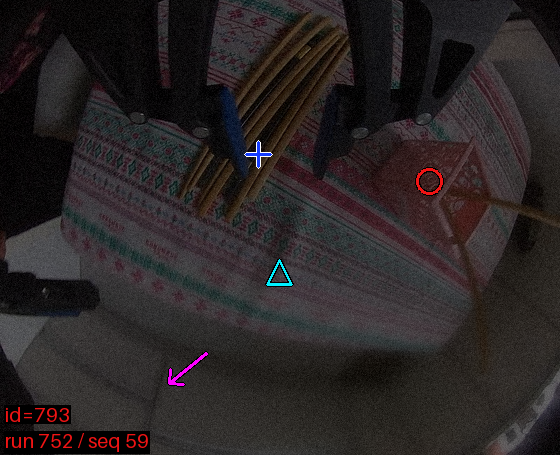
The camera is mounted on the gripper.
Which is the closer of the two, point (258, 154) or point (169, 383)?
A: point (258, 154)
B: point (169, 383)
A
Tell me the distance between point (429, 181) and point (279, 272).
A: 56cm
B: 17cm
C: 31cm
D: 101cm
B
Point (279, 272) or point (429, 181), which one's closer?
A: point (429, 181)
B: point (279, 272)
A
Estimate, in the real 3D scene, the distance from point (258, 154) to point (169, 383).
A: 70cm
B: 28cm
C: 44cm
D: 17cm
A
